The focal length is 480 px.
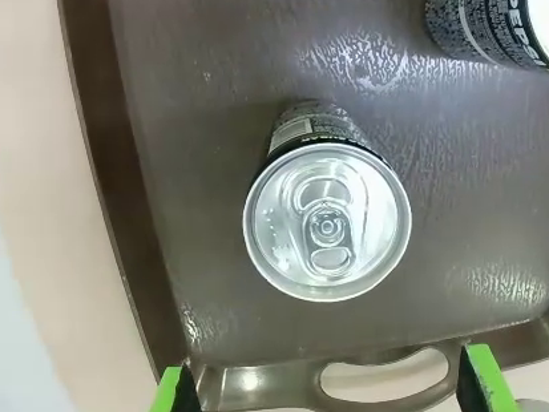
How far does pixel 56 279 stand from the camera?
0.954 feet

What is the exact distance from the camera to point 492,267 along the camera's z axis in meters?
0.281

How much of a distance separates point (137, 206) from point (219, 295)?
2.94 inches

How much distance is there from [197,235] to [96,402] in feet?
0.545

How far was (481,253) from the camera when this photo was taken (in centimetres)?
27.8

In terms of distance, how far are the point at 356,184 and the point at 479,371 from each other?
2.55 inches

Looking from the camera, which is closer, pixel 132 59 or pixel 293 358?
pixel 132 59

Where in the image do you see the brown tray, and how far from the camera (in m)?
(210, 96), 0.249 m

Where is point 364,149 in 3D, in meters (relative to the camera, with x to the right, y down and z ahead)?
(0.027, -0.017, 0.140)

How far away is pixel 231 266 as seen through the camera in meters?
0.283

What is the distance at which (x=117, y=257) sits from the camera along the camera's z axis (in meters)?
0.252

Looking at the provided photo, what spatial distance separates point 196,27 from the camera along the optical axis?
23.7cm

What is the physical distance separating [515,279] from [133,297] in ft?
0.783

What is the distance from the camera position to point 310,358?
0.305 m

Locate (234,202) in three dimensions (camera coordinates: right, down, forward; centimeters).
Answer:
(-2.2, -0.2, 26.9)

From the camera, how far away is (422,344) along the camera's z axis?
0.301 metres

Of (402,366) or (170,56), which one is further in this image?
(402,366)
